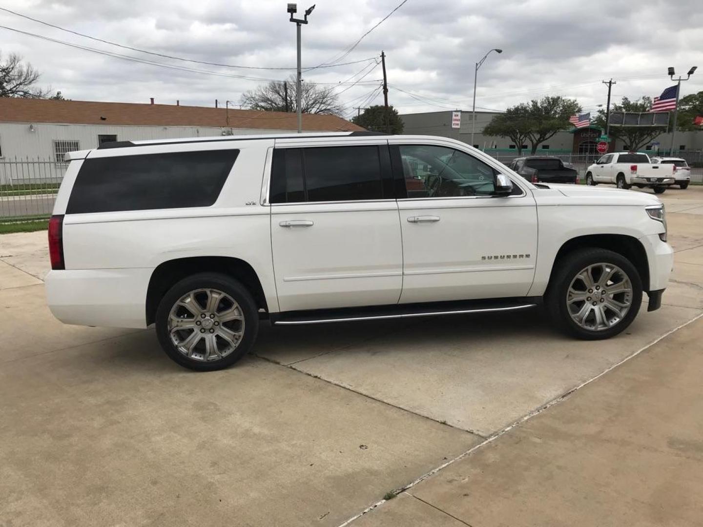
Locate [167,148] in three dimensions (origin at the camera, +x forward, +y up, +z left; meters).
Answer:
(4.73, 0.94, 1.50)

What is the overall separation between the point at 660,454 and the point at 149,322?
3.78 meters

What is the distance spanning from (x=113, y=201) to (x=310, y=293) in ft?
5.65

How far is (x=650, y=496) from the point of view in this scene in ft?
9.53

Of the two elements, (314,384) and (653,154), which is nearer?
(314,384)

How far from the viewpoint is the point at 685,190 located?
2811 centimetres

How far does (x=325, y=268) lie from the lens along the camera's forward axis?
4.73 meters

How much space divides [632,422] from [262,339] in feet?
10.8

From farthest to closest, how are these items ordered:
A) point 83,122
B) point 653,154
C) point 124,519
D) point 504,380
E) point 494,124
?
point 494,124 → point 653,154 → point 83,122 → point 504,380 → point 124,519

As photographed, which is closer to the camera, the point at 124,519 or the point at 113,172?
the point at 124,519

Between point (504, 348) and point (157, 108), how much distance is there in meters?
40.6

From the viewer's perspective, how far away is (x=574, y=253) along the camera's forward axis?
16.9ft

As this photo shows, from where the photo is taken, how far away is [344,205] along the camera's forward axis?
4.76 m

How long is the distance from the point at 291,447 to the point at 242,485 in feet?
1.52

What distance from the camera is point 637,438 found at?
11.4 ft

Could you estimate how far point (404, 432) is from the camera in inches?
143

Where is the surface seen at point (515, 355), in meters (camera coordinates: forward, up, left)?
(4.93, -0.78, -1.39)

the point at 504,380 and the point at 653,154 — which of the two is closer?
the point at 504,380

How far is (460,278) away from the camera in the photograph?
4949mm

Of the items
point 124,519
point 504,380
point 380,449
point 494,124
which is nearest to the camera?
point 124,519

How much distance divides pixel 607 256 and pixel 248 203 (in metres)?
3.12

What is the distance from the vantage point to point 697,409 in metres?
3.83

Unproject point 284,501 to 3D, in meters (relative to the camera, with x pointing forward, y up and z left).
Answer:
(2.95, -1.21, 0.34)
